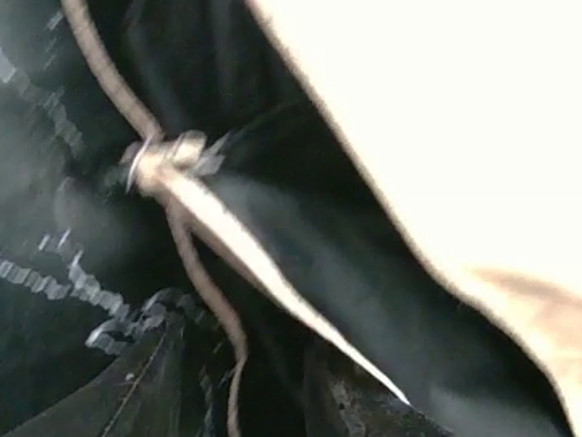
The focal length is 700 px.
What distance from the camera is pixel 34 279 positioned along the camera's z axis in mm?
130

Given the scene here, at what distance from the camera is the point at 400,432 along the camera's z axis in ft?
0.30

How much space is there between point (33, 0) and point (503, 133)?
9.2cm

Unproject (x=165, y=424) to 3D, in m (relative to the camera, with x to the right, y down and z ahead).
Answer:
(-0.022, 0.036, 0.119)

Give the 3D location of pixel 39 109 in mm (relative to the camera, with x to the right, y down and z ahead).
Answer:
(-46, -20, 126)

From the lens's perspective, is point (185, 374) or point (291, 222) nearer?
point (291, 222)

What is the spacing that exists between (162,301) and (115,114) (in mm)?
40

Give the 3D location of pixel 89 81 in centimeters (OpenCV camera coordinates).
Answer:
(-3.8, -2.5, 13.0)

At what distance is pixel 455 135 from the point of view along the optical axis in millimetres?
138

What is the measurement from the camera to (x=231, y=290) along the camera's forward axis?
14.8 centimetres

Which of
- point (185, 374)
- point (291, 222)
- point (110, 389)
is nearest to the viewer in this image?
point (110, 389)

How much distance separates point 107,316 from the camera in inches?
5.49

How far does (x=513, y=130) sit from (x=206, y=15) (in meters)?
0.06

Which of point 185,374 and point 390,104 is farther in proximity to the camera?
point 185,374

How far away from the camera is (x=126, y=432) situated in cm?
8.9

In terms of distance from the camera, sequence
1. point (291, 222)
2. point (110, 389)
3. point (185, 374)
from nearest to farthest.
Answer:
point (110, 389) < point (291, 222) < point (185, 374)

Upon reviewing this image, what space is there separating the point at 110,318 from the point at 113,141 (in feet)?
0.12

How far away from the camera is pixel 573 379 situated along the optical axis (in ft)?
0.48

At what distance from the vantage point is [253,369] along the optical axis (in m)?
0.16

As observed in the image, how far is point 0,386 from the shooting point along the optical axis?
0.13 m

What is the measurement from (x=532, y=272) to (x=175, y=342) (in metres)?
0.07

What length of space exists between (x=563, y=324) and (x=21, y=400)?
0.11m

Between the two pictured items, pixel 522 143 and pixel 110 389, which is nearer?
pixel 110 389
